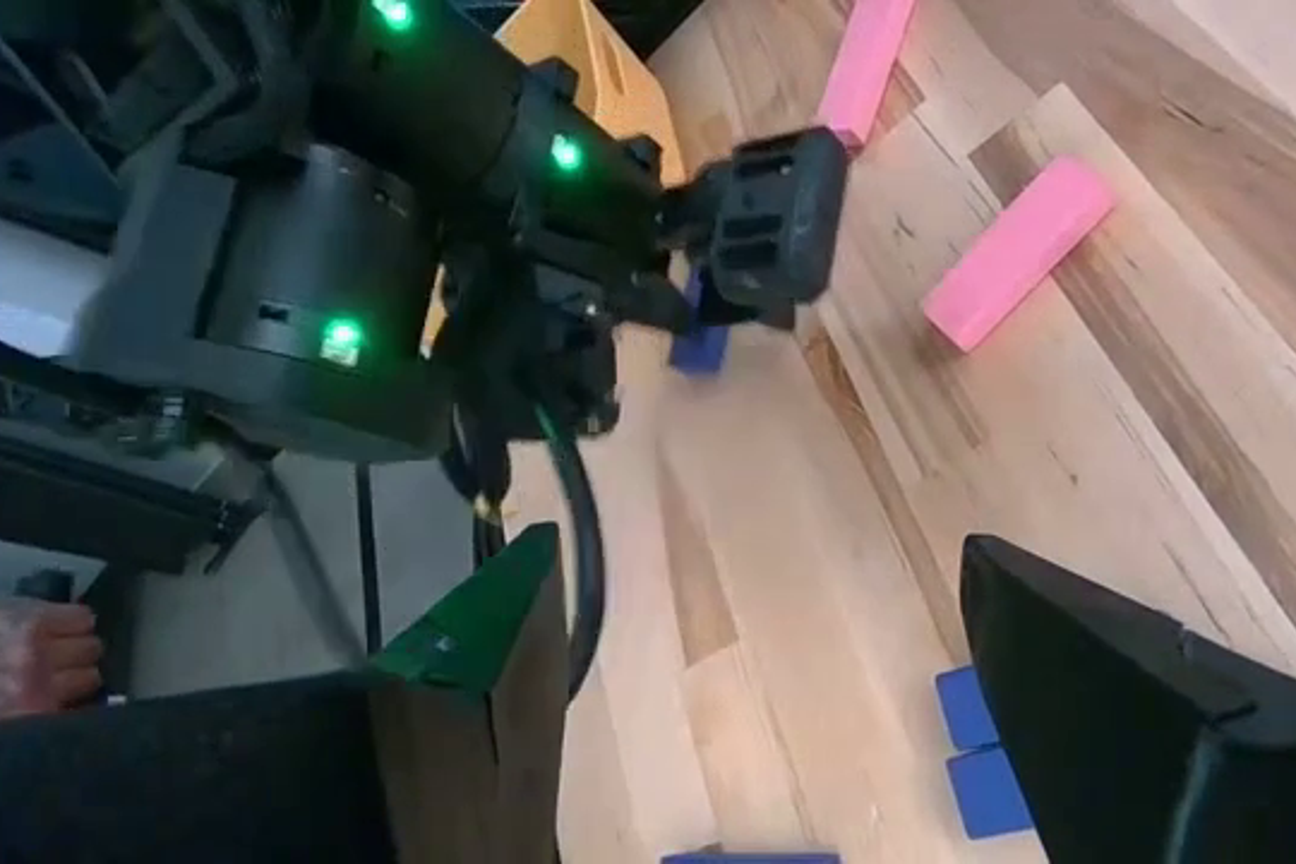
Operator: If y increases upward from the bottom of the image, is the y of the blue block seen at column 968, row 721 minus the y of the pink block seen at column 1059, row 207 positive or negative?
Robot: negative
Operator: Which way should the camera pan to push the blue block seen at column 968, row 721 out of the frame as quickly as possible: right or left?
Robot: left
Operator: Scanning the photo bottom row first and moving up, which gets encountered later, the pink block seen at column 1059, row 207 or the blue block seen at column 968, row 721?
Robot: the pink block
